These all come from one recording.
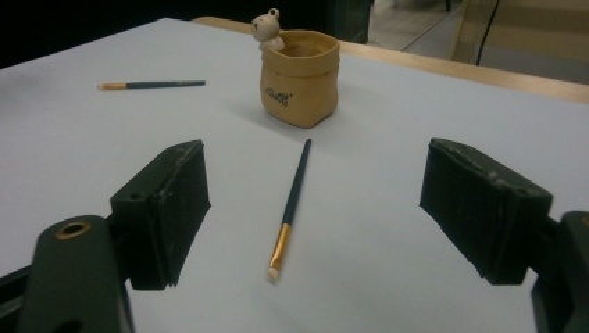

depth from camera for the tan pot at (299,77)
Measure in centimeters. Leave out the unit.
28.0
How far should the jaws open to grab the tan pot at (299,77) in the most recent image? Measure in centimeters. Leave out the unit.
7.6
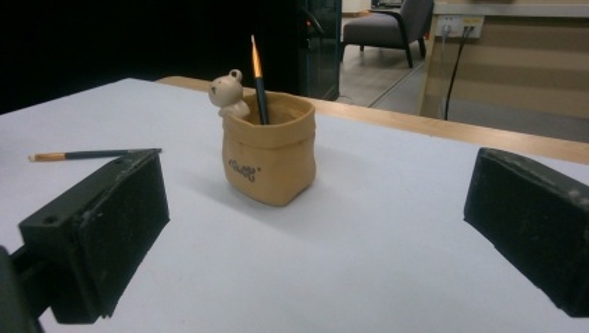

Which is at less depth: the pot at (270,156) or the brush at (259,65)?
pot
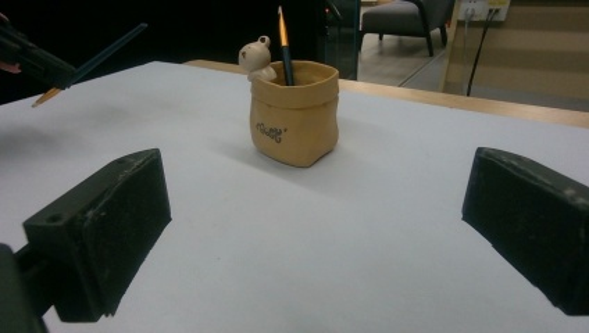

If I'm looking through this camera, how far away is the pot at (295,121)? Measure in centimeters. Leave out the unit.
25.0
